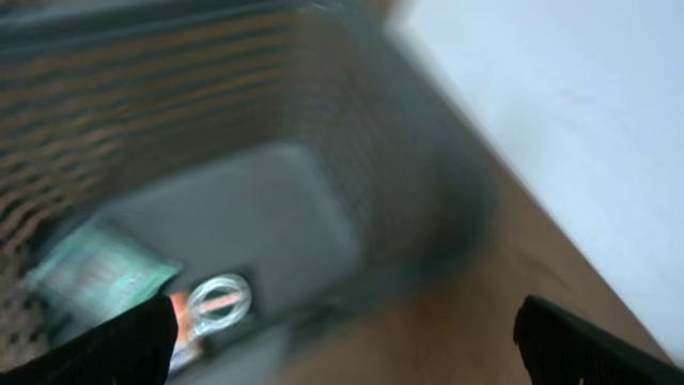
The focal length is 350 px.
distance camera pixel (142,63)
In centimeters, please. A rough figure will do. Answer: 32 centimetres
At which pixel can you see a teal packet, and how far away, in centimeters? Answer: (91,272), 38 centimetres
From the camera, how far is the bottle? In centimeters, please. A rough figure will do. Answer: I can't see the bottle here.
